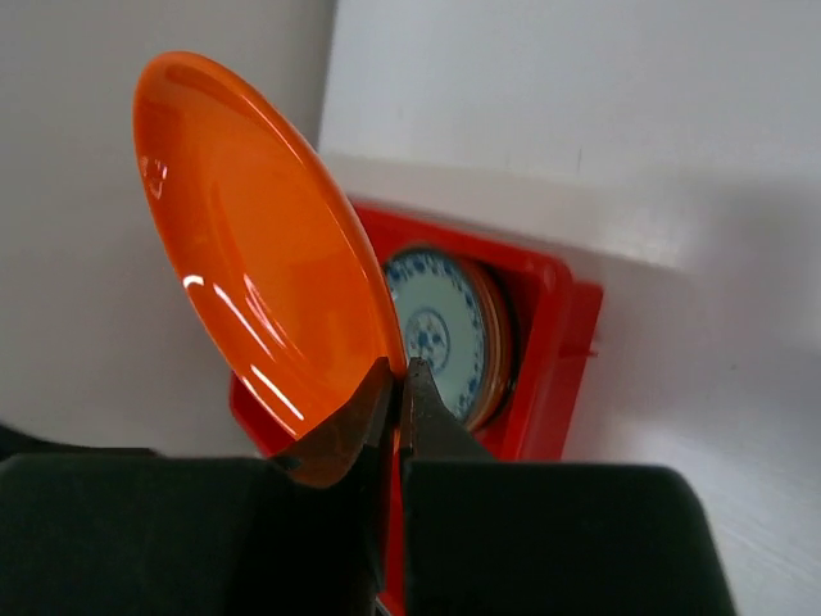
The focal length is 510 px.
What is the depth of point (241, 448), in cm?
73.6
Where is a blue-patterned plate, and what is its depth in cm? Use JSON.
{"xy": [438, 302], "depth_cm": 37.7}
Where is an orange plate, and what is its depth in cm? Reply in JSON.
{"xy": [270, 249], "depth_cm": 19.8}
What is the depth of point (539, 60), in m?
0.364
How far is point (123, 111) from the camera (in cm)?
53.2
